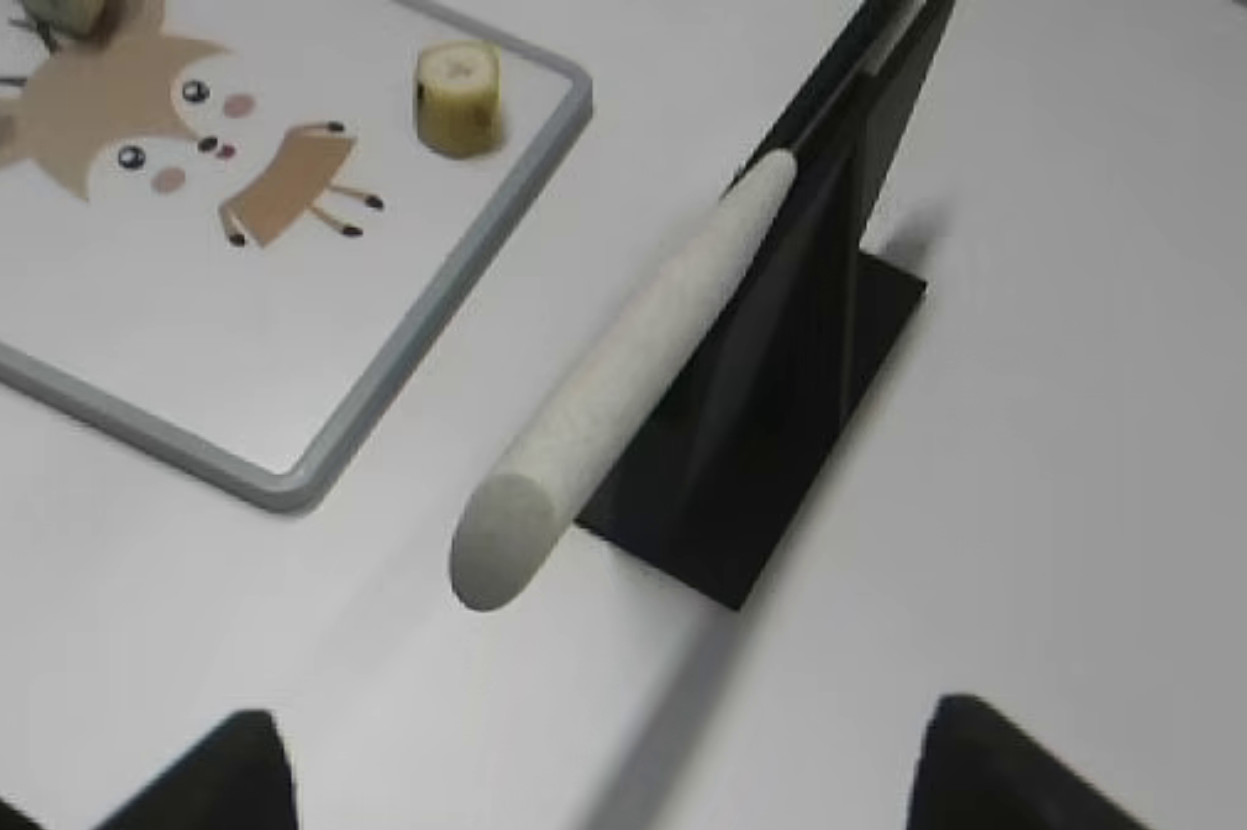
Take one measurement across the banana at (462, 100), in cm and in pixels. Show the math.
Actual size ≈ 3.0 cm
Edge pixels: (416, 100), (500, 100)
Size in pixels = 500 - 416 = 84 px
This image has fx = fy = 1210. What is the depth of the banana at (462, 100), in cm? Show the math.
Distance = focal length × actual size / size in pixels = 1210 × 3.0 / 84 = 43.2 cm
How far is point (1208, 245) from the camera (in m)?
0.471
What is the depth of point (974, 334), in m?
0.440
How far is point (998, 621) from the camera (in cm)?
38.7
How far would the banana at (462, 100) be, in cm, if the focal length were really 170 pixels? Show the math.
Distance = focal length × actual size / size in pixels = 170 × 3.0 / 84 = 6.1 cm
